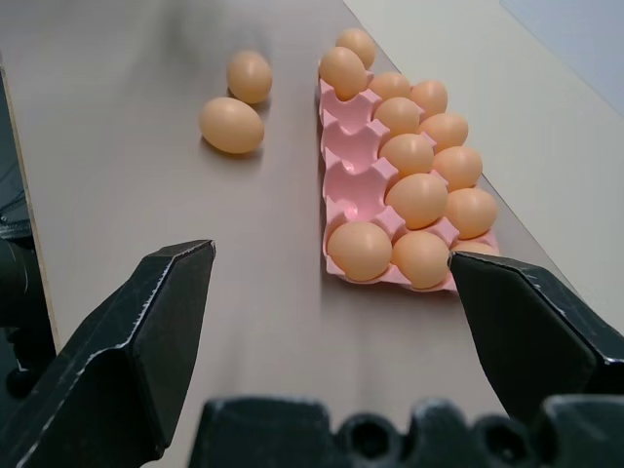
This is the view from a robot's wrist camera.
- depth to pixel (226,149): 28 cm
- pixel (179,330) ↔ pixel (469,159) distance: 30 cm
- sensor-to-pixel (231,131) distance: 28 cm
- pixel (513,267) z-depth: 8 cm
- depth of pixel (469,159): 31 cm
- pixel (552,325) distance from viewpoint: 7 cm
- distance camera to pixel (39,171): 24 cm
